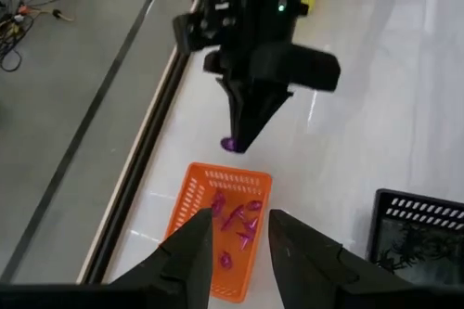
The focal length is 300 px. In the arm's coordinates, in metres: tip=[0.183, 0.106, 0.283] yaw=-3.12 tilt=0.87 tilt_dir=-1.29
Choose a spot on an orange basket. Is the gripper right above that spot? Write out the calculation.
Orange basket: pixel (243, 185)
Where the gripper would land: (295, 295)
Error right in the picture: about -0.048 m
Error up in the picture: about 0.135 m
Picture right, in the arm's axes = (cos(yaw), sin(yaw)) = (cos(-3.12), sin(-3.12)) = (-1.000, -0.022)
Picture up, in the arm's axes = (-sin(yaw), cos(yaw)) = (0.022, -1.000)
Move = error right * picture right + error up * picture up = -0.048 * (-1.000, -0.022) + 0.135 * (0.022, -1.000) = (0.051, -0.134) m
New position = tip + move = (0.183, 0.106) + (0.051, -0.134) = (0.234, -0.028) m
Distance to move = sqrt(0.051^2 + (-0.134)^2) = 0.143 m
Lined up (within 0.02 m)? 0.143 >= 0.02, so no
